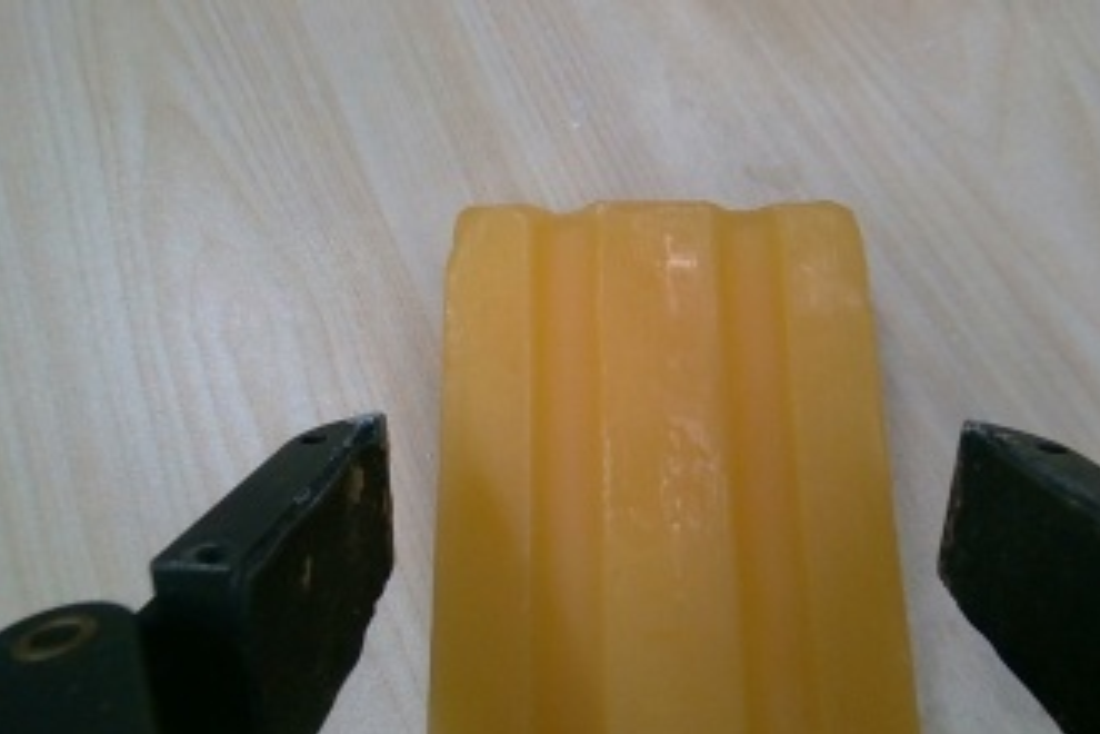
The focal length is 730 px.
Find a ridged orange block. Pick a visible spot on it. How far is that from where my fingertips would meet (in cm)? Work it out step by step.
Where the fingertips would meet: at (652, 442), depth ≈ 11.2 cm
Ridged orange block: at (671, 652), depth ≈ 11.0 cm
Ahead = object depth - fingertip depth = 11.0 - 11.2 = -0.2 cm
Right of the fingertips ≈ 0.3 cm
Down from the fingertips ≈ 3.2 cm
Distance = sqrt(ahead^2 + right^2 + down^2) = sqrt((-0.2)^2 + 0.3^2 + 3.2^2) = 3.2 cm
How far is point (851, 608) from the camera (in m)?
0.112
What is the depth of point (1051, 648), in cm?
7.5
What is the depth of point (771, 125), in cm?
16.1
